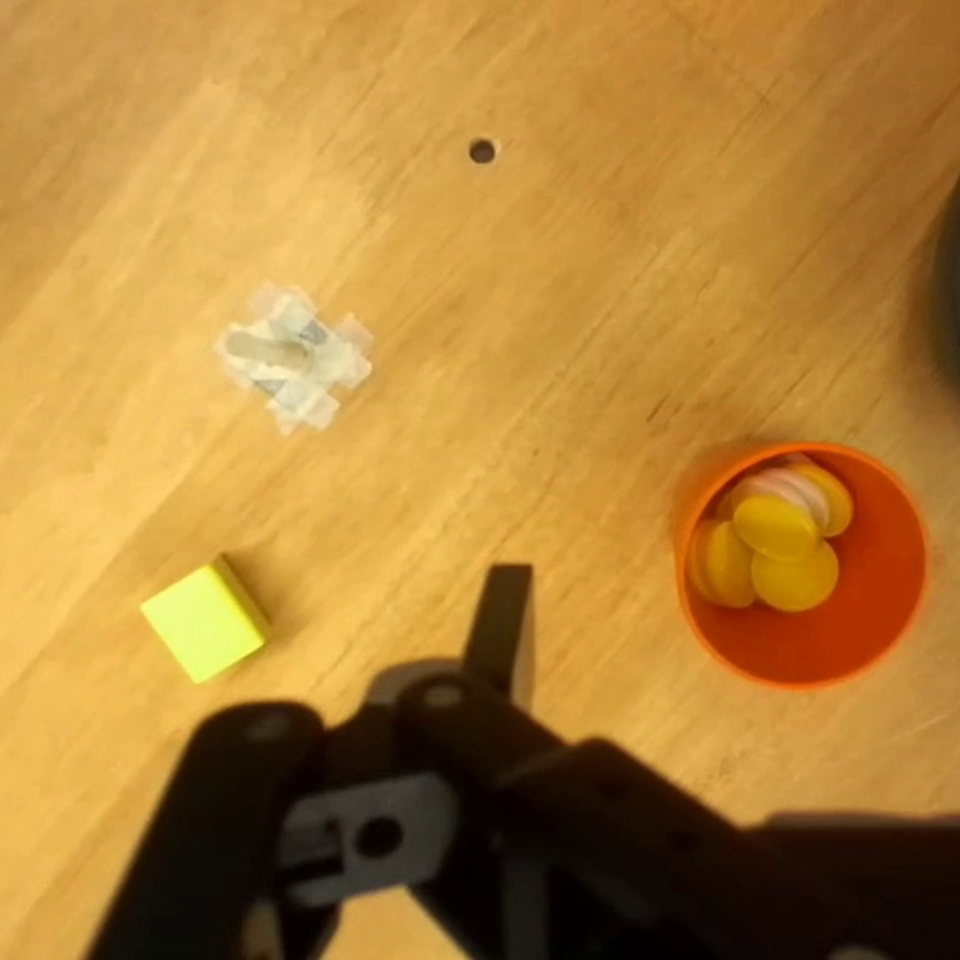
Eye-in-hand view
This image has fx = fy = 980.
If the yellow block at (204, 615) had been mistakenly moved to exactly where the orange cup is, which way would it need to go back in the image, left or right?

Left

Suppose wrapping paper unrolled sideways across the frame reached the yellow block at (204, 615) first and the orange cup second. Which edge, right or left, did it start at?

Left

